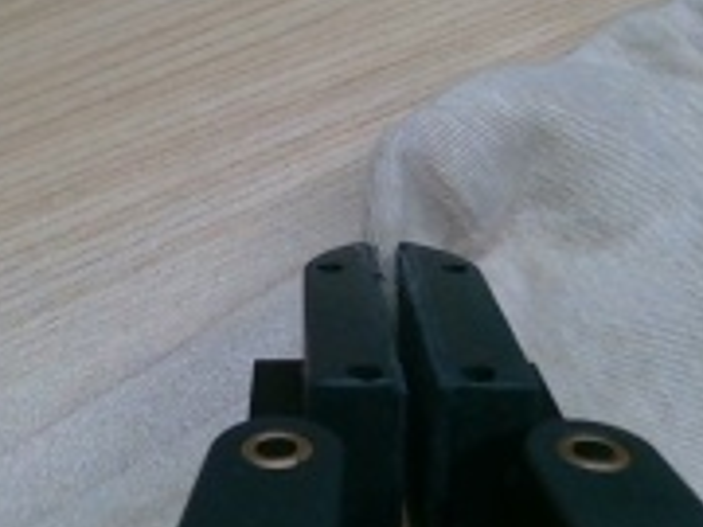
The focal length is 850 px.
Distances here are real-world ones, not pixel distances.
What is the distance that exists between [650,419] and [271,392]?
5.3cm

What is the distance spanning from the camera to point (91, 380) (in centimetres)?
12.3

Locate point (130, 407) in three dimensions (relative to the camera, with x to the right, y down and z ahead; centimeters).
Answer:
(-3.2, 2.1, 12.2)

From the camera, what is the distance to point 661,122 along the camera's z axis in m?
0.149

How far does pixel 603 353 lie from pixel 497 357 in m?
0.043

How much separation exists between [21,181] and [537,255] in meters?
0.085

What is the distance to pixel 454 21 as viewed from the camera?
0.567 feet

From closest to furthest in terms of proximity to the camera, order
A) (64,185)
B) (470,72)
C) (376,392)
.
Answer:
1. (376,392)
2. (64,185)
3. (470,72)

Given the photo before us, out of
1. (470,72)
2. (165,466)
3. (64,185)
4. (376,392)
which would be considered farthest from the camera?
(470,72)

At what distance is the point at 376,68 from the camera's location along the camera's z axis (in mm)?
163

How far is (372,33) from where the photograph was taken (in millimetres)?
168

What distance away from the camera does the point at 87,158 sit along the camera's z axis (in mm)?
144

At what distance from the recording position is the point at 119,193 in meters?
0.141

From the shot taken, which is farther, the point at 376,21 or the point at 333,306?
the point at 376,21

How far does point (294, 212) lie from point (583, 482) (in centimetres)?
8.4

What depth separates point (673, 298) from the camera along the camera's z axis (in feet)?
0.413

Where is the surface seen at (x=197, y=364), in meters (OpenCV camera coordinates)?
(-0.024, 0.015, 0.127)

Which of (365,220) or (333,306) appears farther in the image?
(365,220)

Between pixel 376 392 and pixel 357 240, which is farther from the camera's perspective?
pixel 357 240

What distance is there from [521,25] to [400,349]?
0.334 ft

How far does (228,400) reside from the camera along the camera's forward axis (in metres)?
0.124

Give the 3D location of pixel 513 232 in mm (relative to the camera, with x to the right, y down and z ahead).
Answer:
(25, -5, 133)
